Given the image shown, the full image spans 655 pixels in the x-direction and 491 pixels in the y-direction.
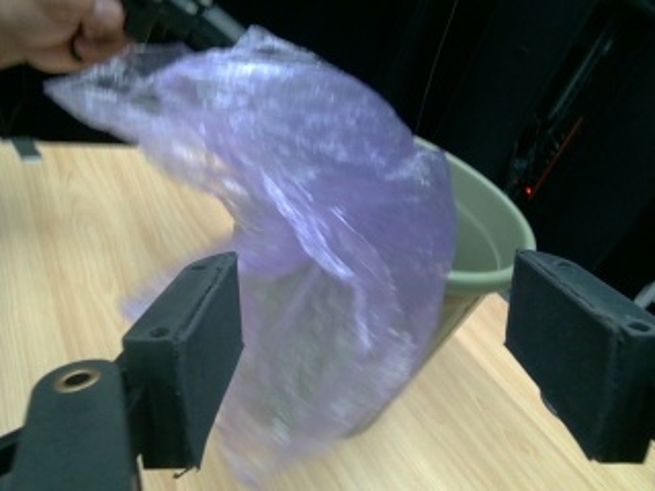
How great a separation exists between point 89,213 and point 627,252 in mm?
1850

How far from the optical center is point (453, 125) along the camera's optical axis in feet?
5.54

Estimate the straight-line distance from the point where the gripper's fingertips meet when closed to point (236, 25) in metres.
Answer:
0.27

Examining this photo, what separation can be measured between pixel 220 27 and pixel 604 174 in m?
1.81

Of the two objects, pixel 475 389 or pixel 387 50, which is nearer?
pixel 475 389

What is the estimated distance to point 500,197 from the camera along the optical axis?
347mm

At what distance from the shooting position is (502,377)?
0.48 m

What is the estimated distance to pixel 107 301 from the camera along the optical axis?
0.39m

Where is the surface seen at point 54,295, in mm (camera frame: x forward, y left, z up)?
(380, 232, -43)

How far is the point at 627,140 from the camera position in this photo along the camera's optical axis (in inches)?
64.47

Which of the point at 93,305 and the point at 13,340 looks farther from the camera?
the point at 93,305

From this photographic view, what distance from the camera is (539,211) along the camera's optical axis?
2060 millimetres

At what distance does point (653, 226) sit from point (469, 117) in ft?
2.60

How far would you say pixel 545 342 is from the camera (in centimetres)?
8.5

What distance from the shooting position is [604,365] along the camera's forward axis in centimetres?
6.8

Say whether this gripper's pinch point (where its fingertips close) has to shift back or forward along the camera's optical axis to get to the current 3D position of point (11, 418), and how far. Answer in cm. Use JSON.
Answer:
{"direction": "forward", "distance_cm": 18.1}

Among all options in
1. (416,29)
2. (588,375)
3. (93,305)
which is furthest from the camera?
(416,29)

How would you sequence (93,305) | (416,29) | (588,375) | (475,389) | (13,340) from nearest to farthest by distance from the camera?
(588,375) → (13,340) → (93,305) → (475,389) → (416,29)

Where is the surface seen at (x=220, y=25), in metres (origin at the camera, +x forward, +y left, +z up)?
(0.304, 0.073, 0.150)

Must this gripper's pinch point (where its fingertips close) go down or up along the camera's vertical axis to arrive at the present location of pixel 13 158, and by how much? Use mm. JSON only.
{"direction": "up", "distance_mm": 106}

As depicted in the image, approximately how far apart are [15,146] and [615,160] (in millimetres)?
1871

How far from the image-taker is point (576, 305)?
0.08 m

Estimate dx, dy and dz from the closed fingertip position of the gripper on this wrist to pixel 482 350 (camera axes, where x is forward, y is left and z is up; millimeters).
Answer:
(394, -166, -114)

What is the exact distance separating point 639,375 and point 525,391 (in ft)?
1.51

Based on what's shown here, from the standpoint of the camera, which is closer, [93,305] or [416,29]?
[93,305]

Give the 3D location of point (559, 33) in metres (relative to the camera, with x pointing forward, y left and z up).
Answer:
(1.411, -0.750, 0.684)

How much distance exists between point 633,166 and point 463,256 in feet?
5.24
